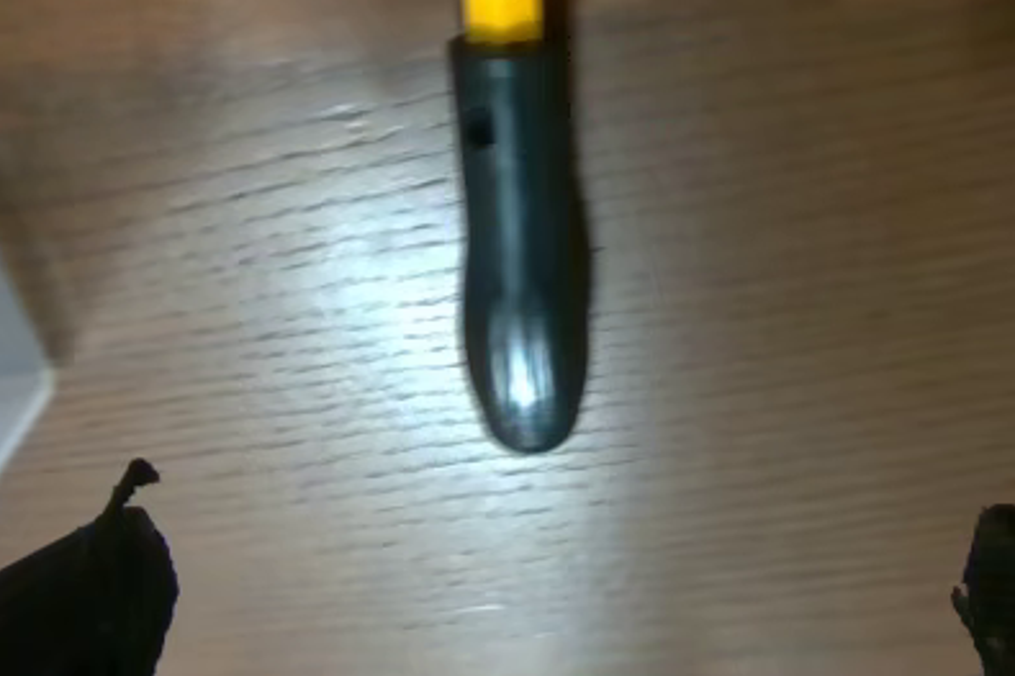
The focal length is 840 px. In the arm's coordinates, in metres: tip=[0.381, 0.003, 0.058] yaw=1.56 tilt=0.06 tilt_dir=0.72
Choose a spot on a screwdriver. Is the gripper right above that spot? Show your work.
Screwdriver: at (525, 307)
Going straight down, the gripper lands at: (549, 342)
Gap right in the image ≈ -0.004 m
Gap up in the image ≈ 0.007 m
Image right, in the arm's axes = (cos(yaw), sin(yaw)) = (cos(1.56), sin(1.56)) = (0.011, 1.000)
Image up, in the arm's axes = (-sin(yaw), cos(yaw)) = (-1.000, 0.011)
Move = gap right × image right + gap up × image up = -0.004 × (0.011, 1.000) + 0.007 × (-1.000, 0.011) = (-0.007, -0.004) m
Goal = tip + move = (0.381, 0.003) + (-0.007, -0.004) = (0.374, -0.001) m
Length of the move = √((-0.007)² + (-0.004)²) = 0.008 m
Lined up (within 0.02 m)? 0.008 < 0.02, so yes
